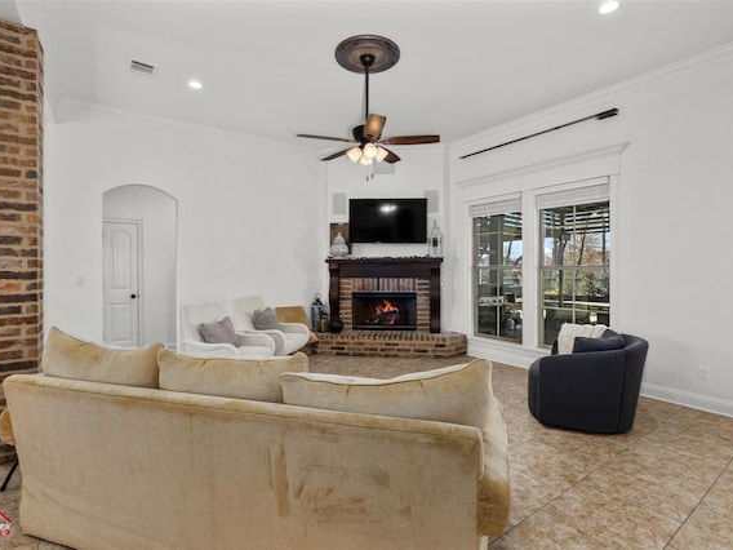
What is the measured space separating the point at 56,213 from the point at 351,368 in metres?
3.75

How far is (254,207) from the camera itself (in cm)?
585

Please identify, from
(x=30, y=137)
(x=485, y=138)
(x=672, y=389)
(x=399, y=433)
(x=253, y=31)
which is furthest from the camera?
(x=485, y=138)

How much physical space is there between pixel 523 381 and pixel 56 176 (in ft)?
18.4

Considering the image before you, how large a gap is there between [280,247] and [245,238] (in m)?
0.54

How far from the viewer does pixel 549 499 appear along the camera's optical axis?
2.28m

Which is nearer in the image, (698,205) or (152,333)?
(698,205)

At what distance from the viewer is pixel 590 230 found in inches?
184

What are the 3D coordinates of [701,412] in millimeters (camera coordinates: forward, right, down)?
(3644, 2934, 1206)

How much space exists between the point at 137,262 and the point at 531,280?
568 cm

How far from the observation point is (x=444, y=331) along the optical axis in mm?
6027

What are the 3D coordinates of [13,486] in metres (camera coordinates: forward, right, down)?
(2.37, -2.08, 1.24)

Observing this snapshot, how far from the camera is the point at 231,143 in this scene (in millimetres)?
5625

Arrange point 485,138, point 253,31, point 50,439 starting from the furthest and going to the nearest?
point 485,138 > point 253,31 > point 50,439

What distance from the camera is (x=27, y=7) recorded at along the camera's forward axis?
8.90 ft

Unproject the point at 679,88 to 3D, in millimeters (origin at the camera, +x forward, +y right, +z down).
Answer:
(3837, 2890, -1723)

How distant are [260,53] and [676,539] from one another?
4.26 metres

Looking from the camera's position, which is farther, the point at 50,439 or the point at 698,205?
the point at 698,205

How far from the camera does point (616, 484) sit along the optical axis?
2.44 meters

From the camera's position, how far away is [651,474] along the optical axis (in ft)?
8.38

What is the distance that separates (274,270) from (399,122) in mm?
2710

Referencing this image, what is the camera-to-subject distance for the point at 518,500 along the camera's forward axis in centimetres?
226
